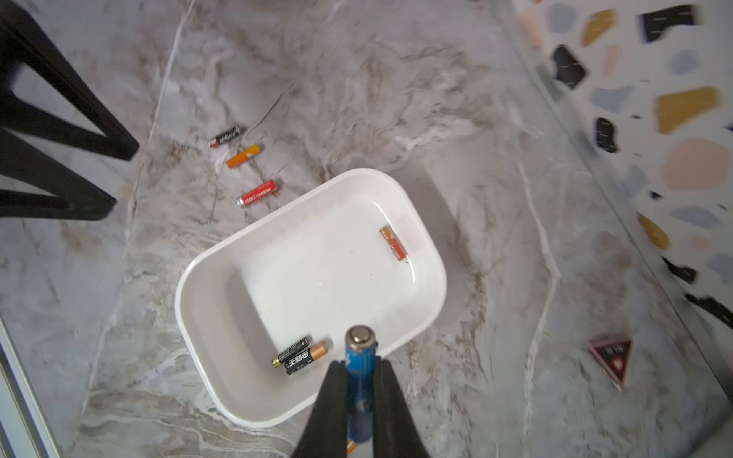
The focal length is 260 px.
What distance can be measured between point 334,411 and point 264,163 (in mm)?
301

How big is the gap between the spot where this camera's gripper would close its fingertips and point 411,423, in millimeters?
33

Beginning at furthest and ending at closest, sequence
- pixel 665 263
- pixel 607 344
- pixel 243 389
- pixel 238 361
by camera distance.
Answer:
pixel 665 263 > pixel 607 344 > pixel 238 361 > pixel 243 389

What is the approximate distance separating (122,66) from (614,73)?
1.983 ft

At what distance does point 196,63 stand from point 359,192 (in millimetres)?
261

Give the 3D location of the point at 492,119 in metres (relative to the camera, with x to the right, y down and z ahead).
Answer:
(0.174, -0.133, 0.340)

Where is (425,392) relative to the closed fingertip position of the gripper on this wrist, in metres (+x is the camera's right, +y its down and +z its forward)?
(0.076, 0.131, 0.209)

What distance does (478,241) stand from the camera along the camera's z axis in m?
0.323

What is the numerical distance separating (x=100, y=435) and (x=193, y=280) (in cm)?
20.9

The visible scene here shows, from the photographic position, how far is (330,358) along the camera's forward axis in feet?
0.984

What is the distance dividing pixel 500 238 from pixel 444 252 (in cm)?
7.5

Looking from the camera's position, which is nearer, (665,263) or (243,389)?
(243,389)

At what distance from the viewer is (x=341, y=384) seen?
8.0cm

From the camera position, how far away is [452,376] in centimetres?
30.7

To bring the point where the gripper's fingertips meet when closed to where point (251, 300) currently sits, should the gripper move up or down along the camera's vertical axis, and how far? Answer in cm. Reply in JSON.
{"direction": "down", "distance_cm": 2.9}

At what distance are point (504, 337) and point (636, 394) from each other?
175mm

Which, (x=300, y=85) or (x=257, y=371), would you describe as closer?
(x=257, y=371)

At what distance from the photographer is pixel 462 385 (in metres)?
0.307

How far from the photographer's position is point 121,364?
0.957 feet

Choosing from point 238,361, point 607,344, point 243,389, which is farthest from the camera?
point 607,344

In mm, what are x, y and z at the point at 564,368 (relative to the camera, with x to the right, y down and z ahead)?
(248, 160, 314)

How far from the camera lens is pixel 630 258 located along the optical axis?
1.087 ft

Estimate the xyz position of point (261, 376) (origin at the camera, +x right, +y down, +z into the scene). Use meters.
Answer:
(-0.115, 0.160, 0.297)

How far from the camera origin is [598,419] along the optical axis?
310mm

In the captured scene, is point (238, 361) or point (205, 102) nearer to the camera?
point (238, 361)

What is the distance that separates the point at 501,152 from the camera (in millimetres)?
336

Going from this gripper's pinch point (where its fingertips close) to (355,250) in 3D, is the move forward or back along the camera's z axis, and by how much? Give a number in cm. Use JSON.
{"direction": "forward", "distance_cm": 21.7}
